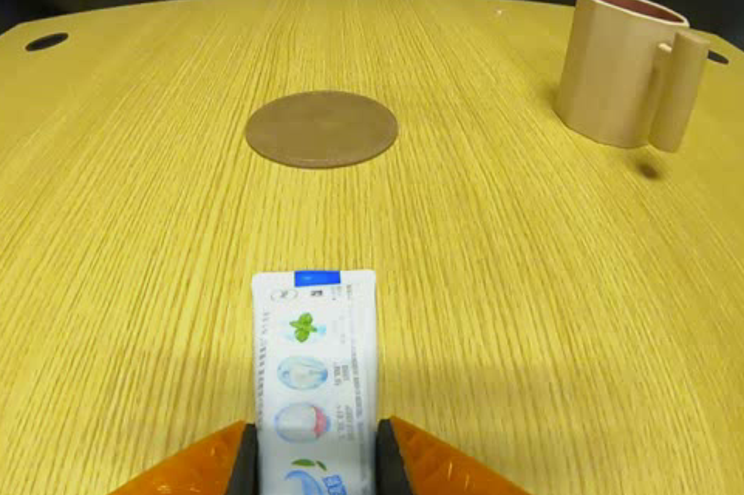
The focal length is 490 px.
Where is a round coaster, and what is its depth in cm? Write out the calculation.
Pixel: (322, 126)
Edge pixels: (245, 129), (396, 129)
Span in the image = 396 - 245 = 151 px
Real span ≈ 9.2 cm
Distance from the camera = focal length · real span / span in the image = 490 · 9.2 / 151 = 29.9 cm
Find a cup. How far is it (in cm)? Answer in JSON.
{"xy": [631, 68], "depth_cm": 22.7}
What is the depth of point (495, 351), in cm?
17.2
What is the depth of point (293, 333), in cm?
14.5
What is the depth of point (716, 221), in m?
0.222
